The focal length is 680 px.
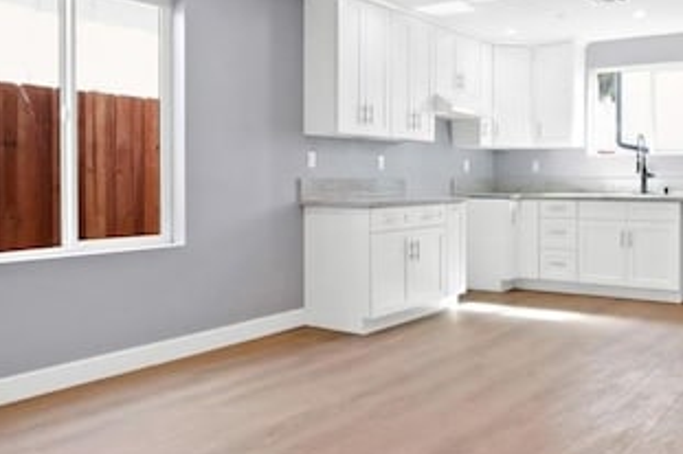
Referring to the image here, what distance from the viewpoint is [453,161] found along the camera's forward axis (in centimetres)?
660

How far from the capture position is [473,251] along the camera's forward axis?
6.47 m

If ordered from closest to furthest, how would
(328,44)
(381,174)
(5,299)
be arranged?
(5,299), (328,44), (381,174)

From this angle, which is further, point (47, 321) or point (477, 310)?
point (477, 310)

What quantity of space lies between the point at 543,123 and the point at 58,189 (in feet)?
14.2

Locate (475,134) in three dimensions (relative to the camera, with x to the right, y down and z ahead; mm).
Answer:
(1332, -910, 6521)

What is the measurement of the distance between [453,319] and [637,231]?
1835 millimetres

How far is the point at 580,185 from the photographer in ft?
21.5

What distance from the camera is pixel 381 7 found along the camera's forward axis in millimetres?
5162

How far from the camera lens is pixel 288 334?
4.90m

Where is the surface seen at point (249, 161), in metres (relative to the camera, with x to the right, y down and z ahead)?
(-0.58, -0.45, 4.71)

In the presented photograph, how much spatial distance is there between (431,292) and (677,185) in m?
2.64

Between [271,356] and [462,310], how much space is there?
1.86 meters

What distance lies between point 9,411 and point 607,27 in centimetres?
512

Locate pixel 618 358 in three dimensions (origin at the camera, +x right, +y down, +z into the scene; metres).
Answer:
(1.65, 0.79, 3.86)

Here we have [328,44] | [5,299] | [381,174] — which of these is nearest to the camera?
[5,299]

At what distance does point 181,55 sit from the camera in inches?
170

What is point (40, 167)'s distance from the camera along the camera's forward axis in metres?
4.61

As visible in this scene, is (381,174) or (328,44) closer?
(328,44)

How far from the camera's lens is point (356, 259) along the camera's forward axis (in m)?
4.79

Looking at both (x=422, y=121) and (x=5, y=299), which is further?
(x=422, y=121)

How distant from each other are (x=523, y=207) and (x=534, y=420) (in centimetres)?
357

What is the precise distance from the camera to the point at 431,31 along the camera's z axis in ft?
18.7
